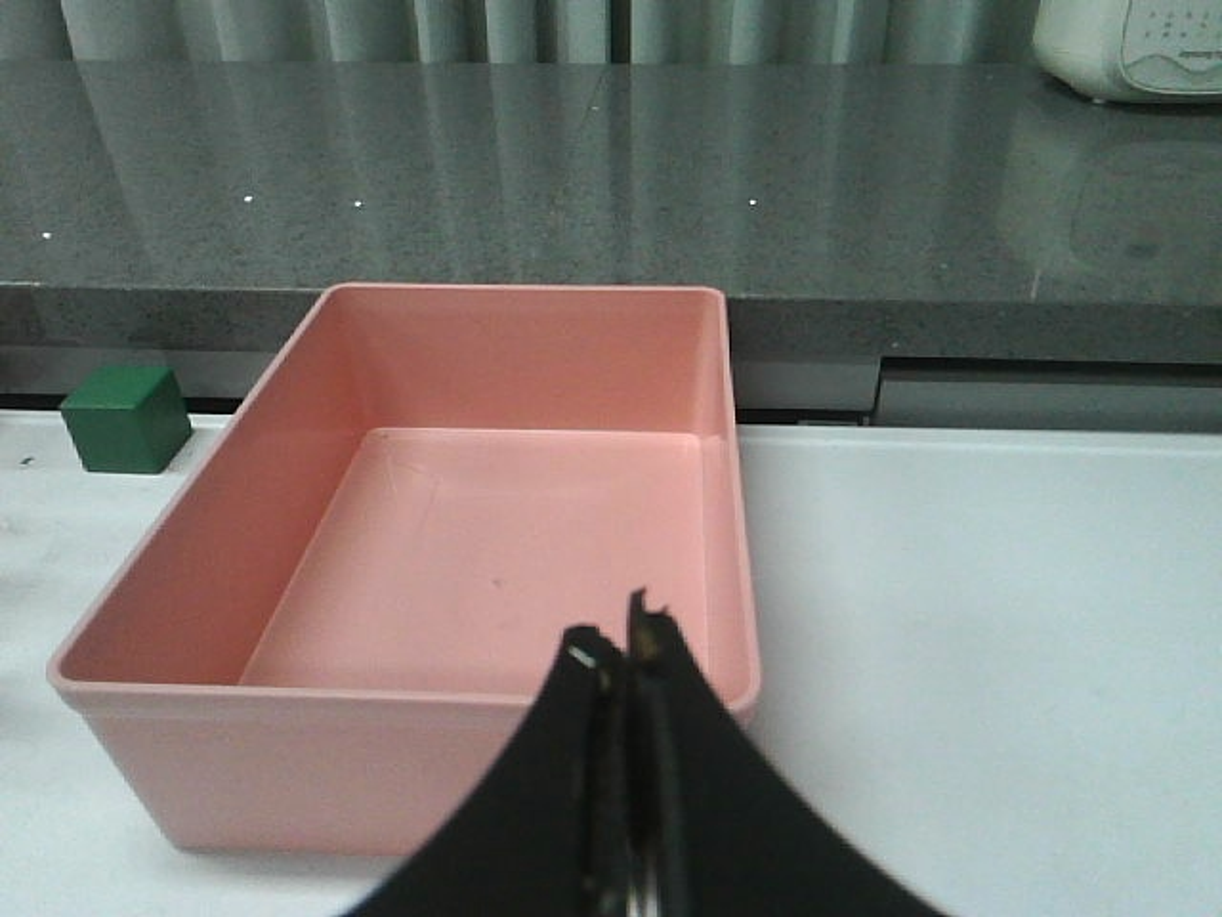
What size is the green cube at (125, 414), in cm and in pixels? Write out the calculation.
Real size ≈ 6.5 cm
Opposite edges: (125, 367), (125, 470)
Size in pixels = 470 - 367 = 103 px
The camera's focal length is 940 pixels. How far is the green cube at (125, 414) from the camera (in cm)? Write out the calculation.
Depth = focal length · real size / size in pixels = 940 · 6.5 / 103 = 59.3 cm
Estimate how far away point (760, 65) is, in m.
1.08
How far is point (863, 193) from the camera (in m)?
0.72
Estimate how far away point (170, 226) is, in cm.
68.3
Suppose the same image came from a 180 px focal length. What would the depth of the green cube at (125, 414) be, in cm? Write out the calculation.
Depth = focal length · real size / size in pixels = 180 · 6.5 / 103 = 11.4 cm
